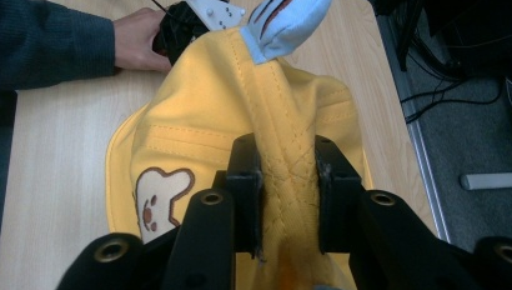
> Could you estimate how far point (205, 191) is from the camera? No need to be exact. Reply in plain English.
The distance from the camera to point (205, 191) is 0.07 meters.
> Is it the yellow fabric @ (284, 176) or point (60, 27) that's farther from the camera? Reply in plain English.
Between the yellow fabric @ (284, 176) and point (60, 27), the one lying at greater depth is point (60, 27).
> Next: point (324, 65) or the blue ear @ (290, 19), which is closer to the camera? Reply in plain English.
Out of point (324, 65) and the blue ear @ (290, 19), closest to the camera is the blue ear @ (290, 19).
> is point (374, 117) behind point (487, 144) depth-wise
No
